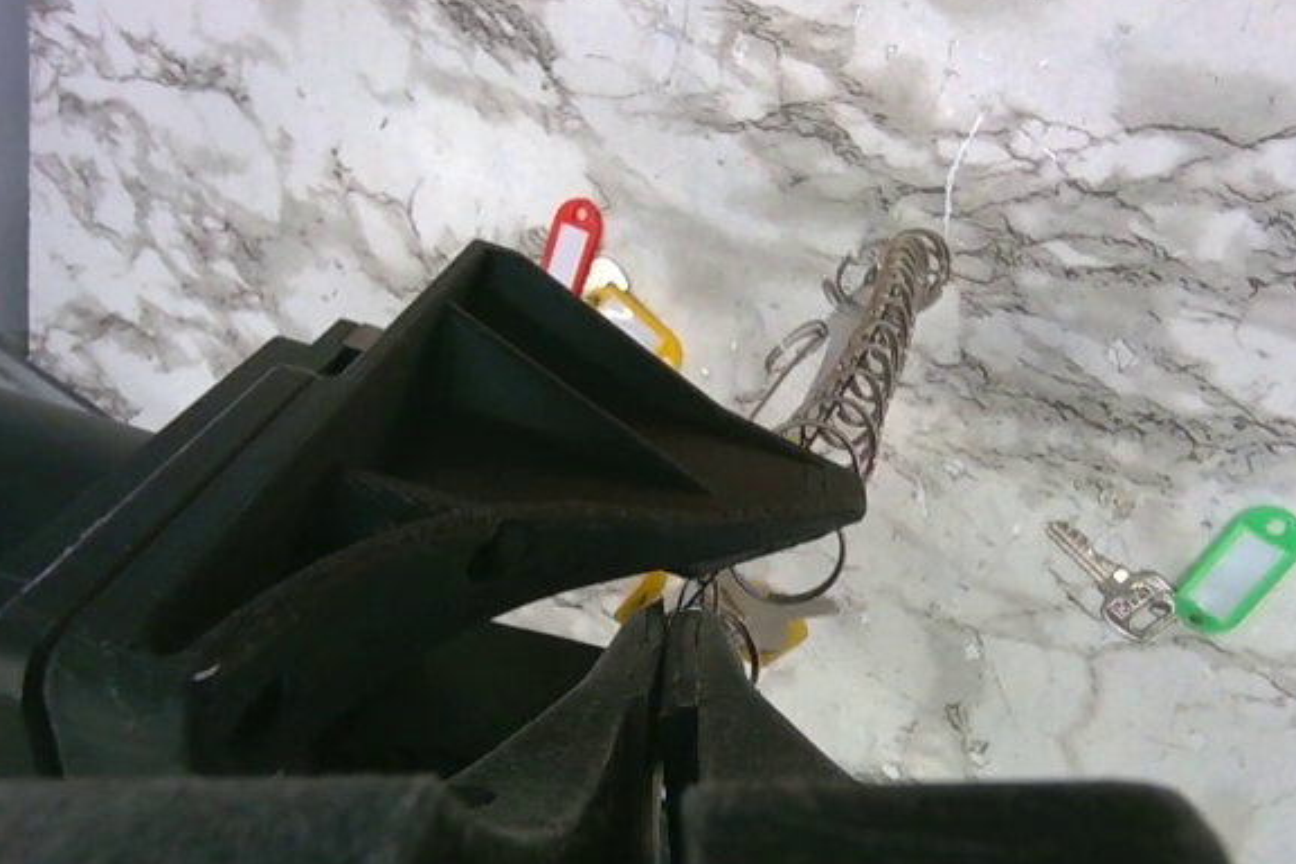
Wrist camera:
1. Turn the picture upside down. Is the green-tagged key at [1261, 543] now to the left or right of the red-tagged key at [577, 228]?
Left
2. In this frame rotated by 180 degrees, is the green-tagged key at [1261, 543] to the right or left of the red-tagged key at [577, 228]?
Left
